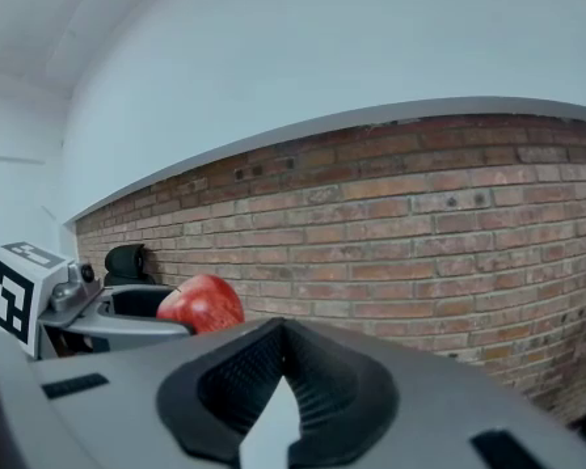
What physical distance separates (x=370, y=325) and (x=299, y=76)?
27.89 inches

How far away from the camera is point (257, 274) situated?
662 mm

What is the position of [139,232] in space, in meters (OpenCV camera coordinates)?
(-0.830, -0.004, 0.919)

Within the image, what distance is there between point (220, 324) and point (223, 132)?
0.520 meters

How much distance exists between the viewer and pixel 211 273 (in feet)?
2.423

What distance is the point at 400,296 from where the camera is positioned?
504mm

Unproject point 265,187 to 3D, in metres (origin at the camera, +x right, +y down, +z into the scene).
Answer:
(-0.089, -0.150, 0.625)

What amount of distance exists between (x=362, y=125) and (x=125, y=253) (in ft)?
3.676

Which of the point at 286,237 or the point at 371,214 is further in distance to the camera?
the point at 286,237

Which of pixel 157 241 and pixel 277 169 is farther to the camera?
pixel 157 241

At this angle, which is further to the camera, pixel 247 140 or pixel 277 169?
pixel 277 169

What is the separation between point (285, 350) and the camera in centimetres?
10.5

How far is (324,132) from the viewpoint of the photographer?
1.771ft

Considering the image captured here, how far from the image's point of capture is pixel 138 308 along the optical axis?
179 millimetres

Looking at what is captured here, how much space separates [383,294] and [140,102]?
47.48 inches

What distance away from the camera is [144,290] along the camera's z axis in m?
0.189

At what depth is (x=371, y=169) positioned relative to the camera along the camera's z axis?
1.660ft

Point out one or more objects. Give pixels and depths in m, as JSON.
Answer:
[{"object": "apple", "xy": [201, 303], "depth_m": 0.147}]
